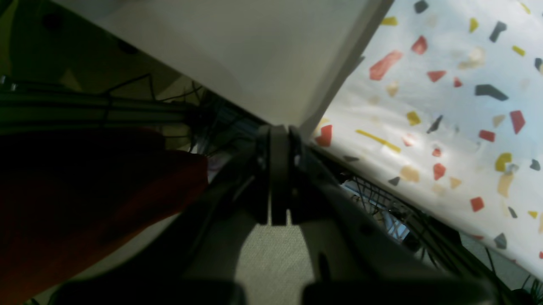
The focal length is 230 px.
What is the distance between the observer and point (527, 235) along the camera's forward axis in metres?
0.135

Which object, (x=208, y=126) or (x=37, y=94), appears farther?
(x=208, y=126)

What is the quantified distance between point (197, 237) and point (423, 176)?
13.1 centimetres

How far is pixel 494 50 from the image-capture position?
0.131 metres

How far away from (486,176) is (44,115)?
482mm

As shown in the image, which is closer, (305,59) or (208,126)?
(305,59)

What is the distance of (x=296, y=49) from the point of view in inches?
5.92

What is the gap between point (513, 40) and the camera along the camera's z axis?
129 mm

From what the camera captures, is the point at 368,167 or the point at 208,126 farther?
the point at 208,126

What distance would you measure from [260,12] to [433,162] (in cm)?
14.4

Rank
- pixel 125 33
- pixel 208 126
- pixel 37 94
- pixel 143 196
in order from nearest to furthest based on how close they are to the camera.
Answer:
1. pixel 125 33
2. pixel 37 94
3. pixel 143 196
4. pixel 208 126

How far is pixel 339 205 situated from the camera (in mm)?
71

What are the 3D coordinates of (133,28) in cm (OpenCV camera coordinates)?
(-10.2, -9.2, 16.5)

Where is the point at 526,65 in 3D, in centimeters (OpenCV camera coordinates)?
(14.5, -5.2, 13.0)

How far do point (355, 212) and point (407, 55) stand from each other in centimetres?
11.4

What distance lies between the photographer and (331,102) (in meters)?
0.143

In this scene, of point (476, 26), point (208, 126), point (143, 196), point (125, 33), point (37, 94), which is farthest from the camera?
point (208, 126)

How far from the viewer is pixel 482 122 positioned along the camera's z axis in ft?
0.451

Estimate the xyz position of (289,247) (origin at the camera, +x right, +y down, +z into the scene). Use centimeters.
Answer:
(5.7, 39.5, 98.8)

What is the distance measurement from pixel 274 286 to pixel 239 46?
1.080 meters

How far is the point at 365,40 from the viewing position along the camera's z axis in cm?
13.7

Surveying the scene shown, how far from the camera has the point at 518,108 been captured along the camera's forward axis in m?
0.134

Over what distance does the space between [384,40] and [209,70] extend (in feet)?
0.372
